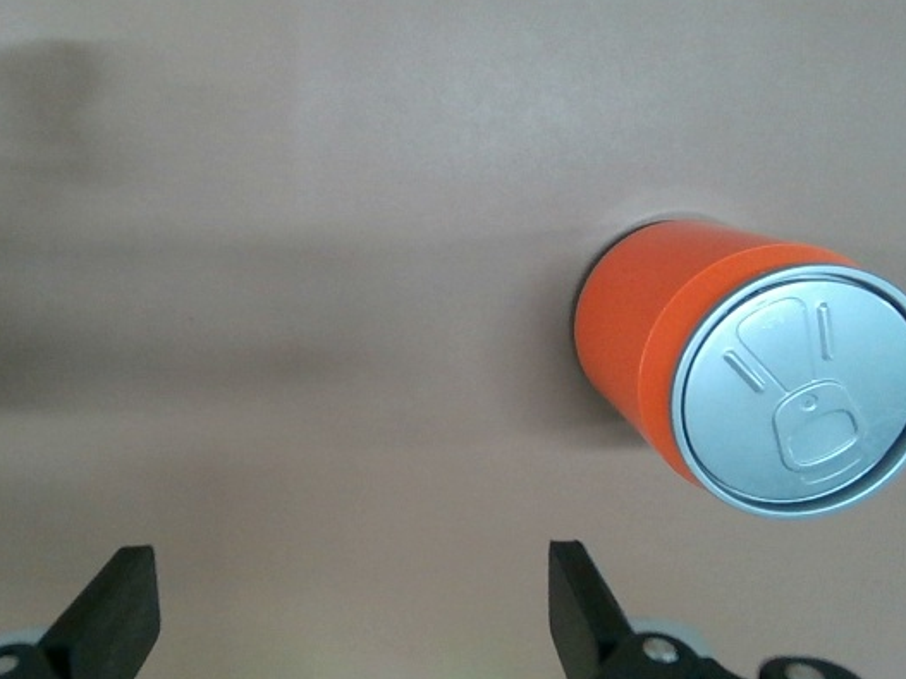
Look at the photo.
how far do I still have to push forward to be even with the orange can
Roughly is fine. about 240mm
Is the target, the orange can, left or right of where the fingers are? right
